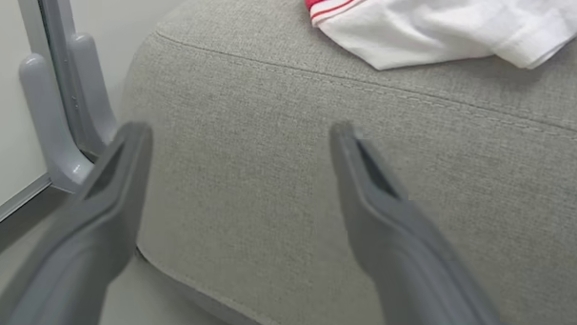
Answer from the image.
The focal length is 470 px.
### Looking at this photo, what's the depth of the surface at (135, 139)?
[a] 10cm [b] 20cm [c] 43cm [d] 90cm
a

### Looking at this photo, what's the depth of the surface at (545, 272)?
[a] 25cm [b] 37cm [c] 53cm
a

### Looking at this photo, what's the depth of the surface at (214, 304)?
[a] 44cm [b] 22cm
a

